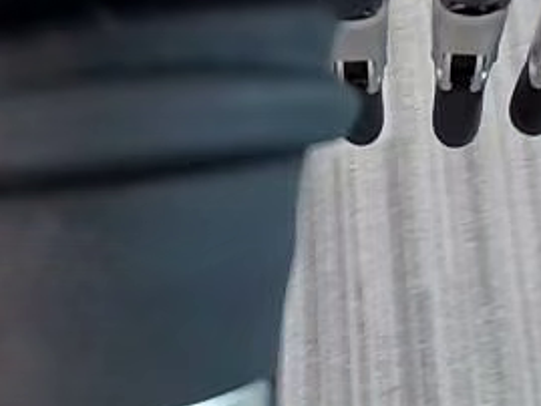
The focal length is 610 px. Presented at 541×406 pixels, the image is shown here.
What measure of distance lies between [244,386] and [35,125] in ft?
0.08

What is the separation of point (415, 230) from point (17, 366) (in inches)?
23.81

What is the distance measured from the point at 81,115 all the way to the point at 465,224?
599 millimetres

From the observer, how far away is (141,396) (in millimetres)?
47

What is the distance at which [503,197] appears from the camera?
0.59 meters

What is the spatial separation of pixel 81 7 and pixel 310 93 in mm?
17

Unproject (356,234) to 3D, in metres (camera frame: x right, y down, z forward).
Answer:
(0.095, 0.034, 0.659)

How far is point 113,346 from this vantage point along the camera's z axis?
0.05m

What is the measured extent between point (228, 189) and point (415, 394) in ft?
1.85

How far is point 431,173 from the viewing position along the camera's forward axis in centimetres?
64.3

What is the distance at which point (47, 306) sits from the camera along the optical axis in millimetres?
46

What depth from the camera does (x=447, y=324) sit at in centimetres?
57.1

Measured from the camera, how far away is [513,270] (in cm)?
56.0

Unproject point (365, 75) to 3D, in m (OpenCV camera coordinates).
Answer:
(0.023, -0.031, 0.149)

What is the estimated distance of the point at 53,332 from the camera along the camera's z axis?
46mm

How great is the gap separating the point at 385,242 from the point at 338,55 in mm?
527

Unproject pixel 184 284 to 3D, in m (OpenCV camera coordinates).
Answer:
(-0.006, 0.006, 0.046)

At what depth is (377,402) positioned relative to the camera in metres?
0.57
